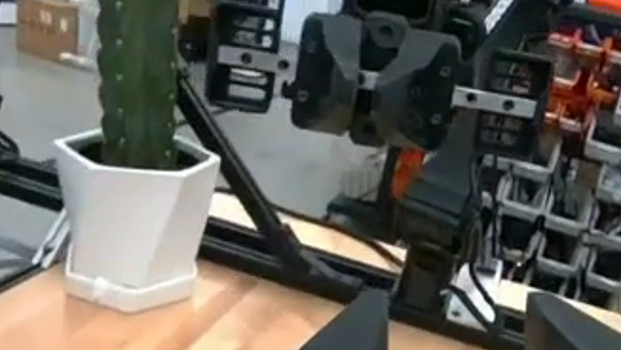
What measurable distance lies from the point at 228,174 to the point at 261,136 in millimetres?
3426

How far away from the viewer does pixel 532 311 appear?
0.094 metres

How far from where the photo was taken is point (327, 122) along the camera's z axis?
0.313 metres

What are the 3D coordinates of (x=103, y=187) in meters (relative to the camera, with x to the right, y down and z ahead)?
(-0.175, 0.012, 0.554)

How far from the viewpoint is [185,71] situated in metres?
0.667

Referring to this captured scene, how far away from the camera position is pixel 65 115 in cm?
383.3

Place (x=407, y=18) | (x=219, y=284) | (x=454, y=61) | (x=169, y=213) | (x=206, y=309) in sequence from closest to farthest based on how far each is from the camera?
(x=454, y=61)
(x=407, y=18)
(x=169, y=213)
(x=206, y=309)
(x=219, y=284)

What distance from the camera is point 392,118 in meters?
0.294

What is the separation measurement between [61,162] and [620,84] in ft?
6.255

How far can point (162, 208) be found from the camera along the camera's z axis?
1.856ft

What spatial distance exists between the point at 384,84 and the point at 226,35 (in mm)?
102

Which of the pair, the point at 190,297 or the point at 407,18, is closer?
the point at 407,18

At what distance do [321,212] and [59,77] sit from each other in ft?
8.229

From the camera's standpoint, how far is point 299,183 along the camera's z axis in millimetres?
3351

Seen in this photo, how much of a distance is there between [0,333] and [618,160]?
1.938m

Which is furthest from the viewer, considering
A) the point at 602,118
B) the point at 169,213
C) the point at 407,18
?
the point at 602,118

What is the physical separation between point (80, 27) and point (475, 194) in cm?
441.9

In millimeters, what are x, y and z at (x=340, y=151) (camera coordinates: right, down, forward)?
(213, -152, 4032)

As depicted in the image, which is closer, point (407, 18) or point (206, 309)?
point (407, 18)

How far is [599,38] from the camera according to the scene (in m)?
2.010

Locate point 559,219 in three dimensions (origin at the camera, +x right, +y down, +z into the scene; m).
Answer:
(0.887, 0.157, 2.077)

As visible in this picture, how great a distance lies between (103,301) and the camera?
594 mm

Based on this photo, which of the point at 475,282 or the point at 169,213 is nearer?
the point at 169,213
